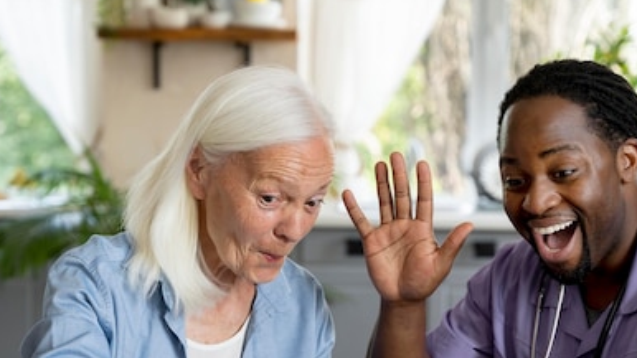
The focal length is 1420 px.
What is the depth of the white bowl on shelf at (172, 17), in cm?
493.4
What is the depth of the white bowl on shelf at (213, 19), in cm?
494.1
